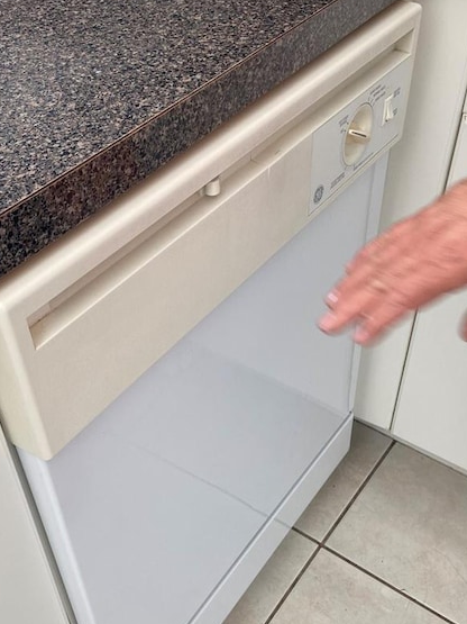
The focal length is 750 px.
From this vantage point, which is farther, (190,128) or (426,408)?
(426,408)

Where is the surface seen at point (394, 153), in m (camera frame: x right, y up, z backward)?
(0.21, 0.20, -0.99)

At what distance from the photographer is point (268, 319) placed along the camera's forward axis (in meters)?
0.81

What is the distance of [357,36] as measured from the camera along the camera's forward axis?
757 mm

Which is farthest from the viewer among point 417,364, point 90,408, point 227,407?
point 417,364

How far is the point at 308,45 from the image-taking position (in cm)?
67

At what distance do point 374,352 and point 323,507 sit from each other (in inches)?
11.6

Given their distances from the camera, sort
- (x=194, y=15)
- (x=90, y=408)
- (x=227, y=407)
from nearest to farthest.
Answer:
(x=90, y=408)
(x=194, y=15)
(x=227, y=407)

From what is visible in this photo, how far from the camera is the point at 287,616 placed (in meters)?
1.14

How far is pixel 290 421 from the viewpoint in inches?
38.8

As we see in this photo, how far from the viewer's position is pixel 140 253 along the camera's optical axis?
1.86 feet

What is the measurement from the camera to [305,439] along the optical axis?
107cm

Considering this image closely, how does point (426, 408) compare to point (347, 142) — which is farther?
point (426, 408)

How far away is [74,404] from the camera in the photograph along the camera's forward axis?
21.2 inches

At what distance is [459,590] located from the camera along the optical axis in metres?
1.17

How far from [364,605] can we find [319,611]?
71mm

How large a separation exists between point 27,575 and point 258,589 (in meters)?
0.63

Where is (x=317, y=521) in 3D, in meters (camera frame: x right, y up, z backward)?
(0.14, -0.36, -1.27)

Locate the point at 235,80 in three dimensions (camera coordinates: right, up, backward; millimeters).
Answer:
(1, 176, -590)

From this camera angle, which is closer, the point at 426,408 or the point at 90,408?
the point at 90,408

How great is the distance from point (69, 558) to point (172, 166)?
13.6 inches

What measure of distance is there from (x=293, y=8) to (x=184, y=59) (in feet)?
0.45

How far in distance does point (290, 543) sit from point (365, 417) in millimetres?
249
